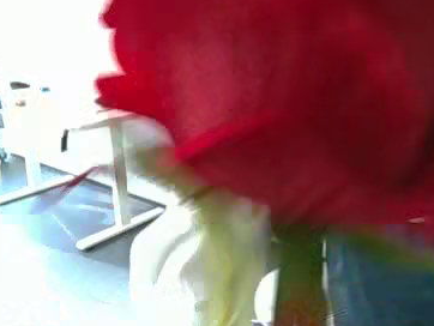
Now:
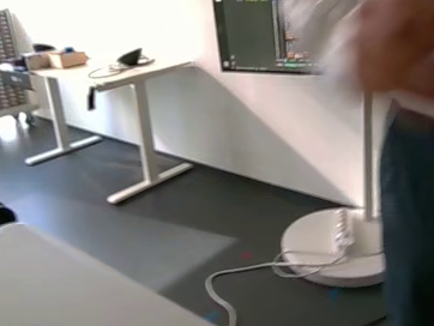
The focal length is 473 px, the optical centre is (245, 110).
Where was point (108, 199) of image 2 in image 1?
[77, 245]
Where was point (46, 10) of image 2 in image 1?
[25, 46]
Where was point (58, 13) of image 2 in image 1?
[37, 51]
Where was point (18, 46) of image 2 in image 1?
out of view
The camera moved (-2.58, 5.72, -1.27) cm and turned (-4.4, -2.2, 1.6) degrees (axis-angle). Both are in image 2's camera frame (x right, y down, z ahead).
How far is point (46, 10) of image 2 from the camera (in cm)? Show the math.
Match in image 1: (25, 46)
Lens distortion: small
With the camera's turn undone = (25, 46) rotated by (4.4, 2.2, -1.6) degrees = (42, 16)
Parallax in y = 16 - 10 = 6 px, too small to triangulate
Depth ≈ 378.1 cm
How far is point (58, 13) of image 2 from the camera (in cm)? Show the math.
Match in image 1: (37, 51)
Lens distortion: small
With the camera's turn undone = (37, 51) rotated by (4.4, 2.2, -1.6) degrees = (54, 21)
Parallax in y = 21 - 13 = 8 px, too small to triangulate
Depth ≈ 367.1 cm
